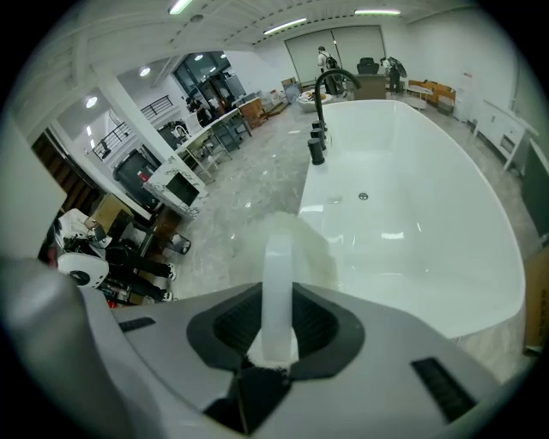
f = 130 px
### Which is closer: the spot at (292,116), the spot at (195,272)?
The spot at (195,272).

### camera to the spot at (381,266) distance pls
20.0 in.

### Measure the straight-line distance from the spot at (354,259) to the spot at (195,272).
53.5 in.

### Say the depth of the spot at (354,259).
22.9 in.

### Tell me the distance from the camera to the spot at (358,114).
31.3 in.

